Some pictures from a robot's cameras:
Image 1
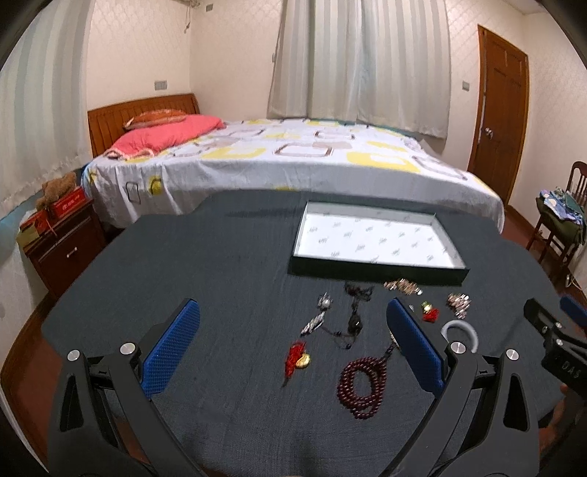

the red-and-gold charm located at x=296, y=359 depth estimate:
23 centimeters
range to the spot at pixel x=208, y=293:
33 centimeters
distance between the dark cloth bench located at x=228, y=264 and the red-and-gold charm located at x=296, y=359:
21 centimeters
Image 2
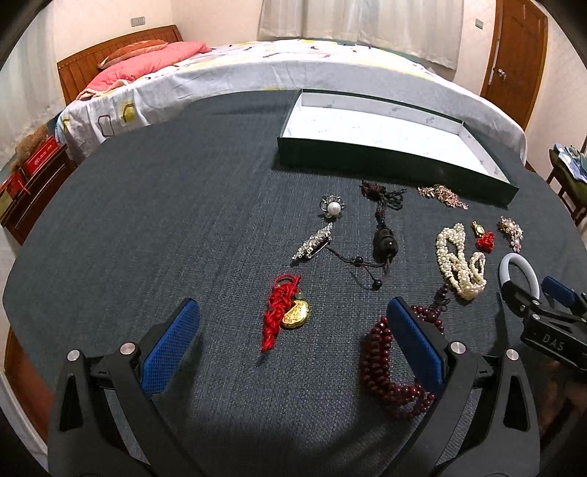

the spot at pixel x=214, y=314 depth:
14 centimeters
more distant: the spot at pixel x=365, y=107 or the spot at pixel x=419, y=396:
the spot at pixel x=365, y=107
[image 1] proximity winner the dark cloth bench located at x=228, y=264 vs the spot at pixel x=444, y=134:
the dark cloth bench located at x=228, y=264
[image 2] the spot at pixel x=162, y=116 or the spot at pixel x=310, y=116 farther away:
the spot at pixel x=162, y=116
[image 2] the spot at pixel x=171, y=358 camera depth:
7 centimeters
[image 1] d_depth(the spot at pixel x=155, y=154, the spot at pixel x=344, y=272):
58 centimeters
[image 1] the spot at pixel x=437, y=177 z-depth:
62 centimeters
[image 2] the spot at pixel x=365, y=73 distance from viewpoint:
44 centimeters
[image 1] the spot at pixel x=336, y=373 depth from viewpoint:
23 centimeters
